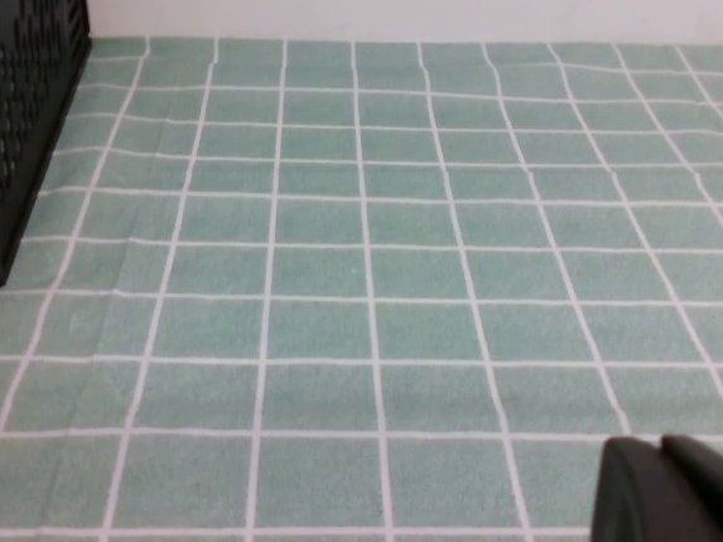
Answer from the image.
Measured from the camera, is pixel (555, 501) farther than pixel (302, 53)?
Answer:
no
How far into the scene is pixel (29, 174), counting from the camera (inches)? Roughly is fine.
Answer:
15
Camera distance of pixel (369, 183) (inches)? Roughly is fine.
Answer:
17
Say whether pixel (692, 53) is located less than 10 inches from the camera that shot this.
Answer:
no
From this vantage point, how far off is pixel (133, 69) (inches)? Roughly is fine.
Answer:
20
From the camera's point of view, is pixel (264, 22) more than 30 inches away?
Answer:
no
